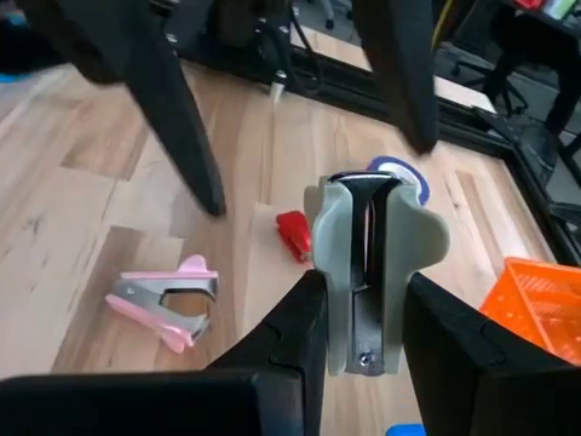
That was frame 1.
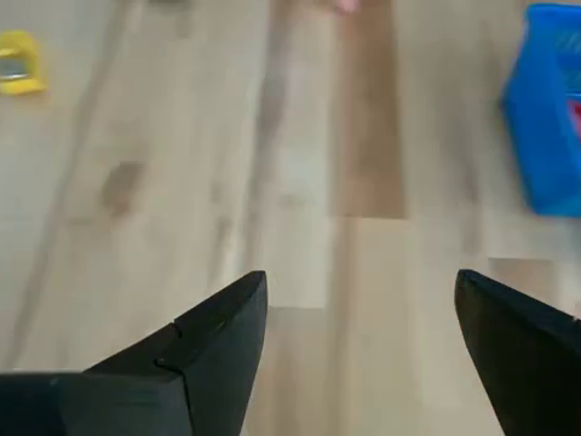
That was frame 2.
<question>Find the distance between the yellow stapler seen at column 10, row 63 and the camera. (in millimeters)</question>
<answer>225</answer>
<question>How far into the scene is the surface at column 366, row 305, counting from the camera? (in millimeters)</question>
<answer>191</answer>
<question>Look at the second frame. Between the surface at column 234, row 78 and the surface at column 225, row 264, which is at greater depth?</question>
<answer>surface at column 234, row 78</answer>
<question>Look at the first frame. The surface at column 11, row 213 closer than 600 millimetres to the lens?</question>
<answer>yes</answer>
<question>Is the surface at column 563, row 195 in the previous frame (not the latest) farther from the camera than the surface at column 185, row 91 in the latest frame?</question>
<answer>yes</answer>
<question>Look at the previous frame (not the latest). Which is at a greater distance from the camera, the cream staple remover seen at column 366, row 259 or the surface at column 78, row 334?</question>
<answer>surface at column 78, row 334</answer>
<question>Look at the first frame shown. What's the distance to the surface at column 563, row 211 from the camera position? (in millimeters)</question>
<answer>397</answer>
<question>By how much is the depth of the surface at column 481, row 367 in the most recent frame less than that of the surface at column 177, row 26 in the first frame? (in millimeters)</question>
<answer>321</answer>
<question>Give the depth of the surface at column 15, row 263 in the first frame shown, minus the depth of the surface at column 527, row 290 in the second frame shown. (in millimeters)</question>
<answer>31</answer>
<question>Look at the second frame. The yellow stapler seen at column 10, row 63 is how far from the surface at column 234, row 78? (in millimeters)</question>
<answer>118</answer>
